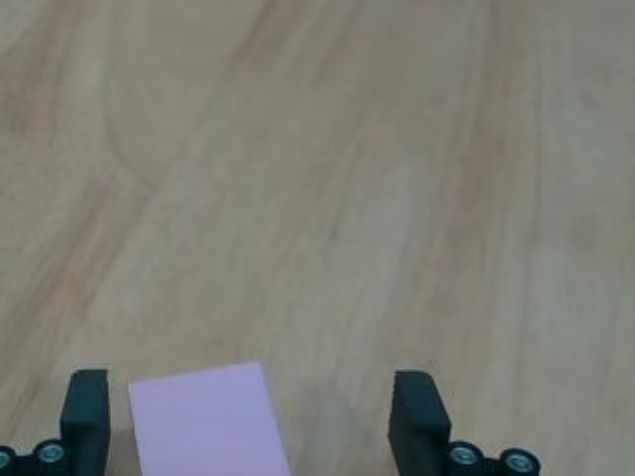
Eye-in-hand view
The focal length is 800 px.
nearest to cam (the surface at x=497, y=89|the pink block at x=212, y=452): the pink block at x=212, y=452
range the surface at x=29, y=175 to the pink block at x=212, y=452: 4.6 in
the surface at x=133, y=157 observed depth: 9.7 in
